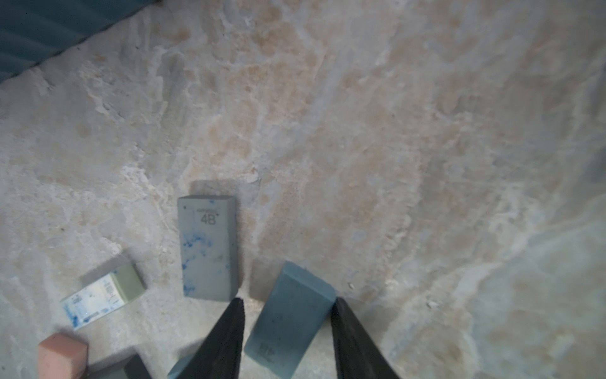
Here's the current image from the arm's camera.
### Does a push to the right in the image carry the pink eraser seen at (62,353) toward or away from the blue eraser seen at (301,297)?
toward

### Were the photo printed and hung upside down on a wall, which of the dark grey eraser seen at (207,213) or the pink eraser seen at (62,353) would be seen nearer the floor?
the dark grey eraser

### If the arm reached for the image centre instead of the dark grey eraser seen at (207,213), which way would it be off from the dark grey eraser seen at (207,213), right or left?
right

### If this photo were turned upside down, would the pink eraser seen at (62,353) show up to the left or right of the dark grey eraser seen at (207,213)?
right

